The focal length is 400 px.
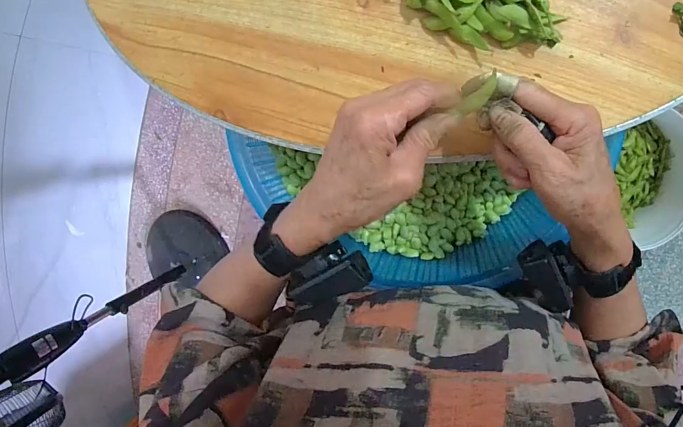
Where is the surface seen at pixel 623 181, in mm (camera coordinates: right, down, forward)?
(598, -45, 693)

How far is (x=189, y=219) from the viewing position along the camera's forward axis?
1342 mm

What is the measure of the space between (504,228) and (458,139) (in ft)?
0.523

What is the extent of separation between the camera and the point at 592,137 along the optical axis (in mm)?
211

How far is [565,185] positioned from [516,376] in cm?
14.2

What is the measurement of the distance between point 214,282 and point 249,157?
5.57 inches

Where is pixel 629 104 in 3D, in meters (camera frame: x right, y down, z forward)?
(0.247, -0.086, 0.267)

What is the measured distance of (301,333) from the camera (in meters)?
0.312

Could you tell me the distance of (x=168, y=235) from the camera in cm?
138.2

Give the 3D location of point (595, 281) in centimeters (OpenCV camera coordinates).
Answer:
(19.6, 6.3, 26.6)

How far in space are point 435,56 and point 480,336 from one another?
0.231m

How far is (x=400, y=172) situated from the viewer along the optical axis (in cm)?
24.9

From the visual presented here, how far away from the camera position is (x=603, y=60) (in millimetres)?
264

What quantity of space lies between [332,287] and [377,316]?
44 mm

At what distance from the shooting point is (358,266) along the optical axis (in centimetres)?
31.6

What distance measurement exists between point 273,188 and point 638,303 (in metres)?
0.390

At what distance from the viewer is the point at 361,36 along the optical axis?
312 millimetres

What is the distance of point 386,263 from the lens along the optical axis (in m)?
0.428
